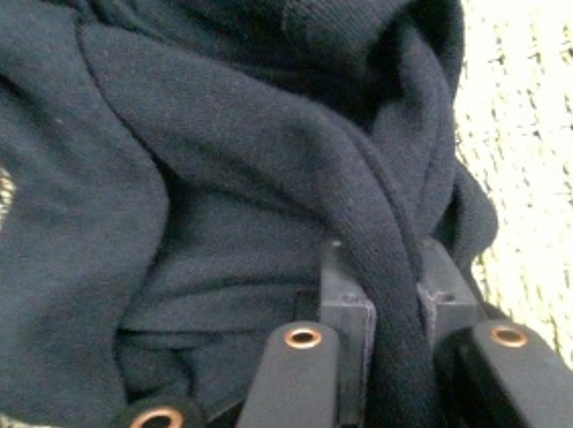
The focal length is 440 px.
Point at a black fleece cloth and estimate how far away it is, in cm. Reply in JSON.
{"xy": [212, 130], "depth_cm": 9.6}
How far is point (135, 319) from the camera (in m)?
0.111
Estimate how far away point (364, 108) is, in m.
0.122
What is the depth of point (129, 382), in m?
0.113
